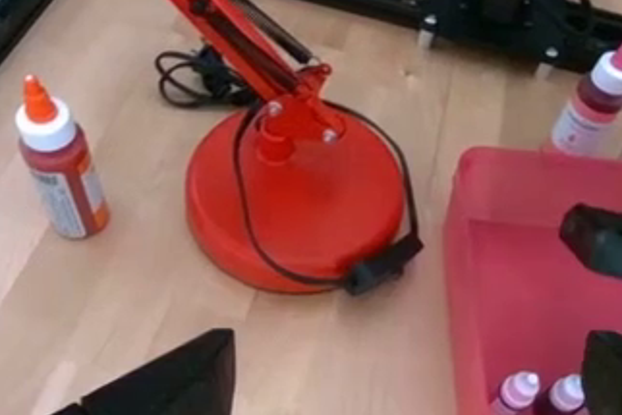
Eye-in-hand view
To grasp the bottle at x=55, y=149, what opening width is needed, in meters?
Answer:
0.03 meters
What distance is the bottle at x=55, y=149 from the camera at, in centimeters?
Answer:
33 centimeters
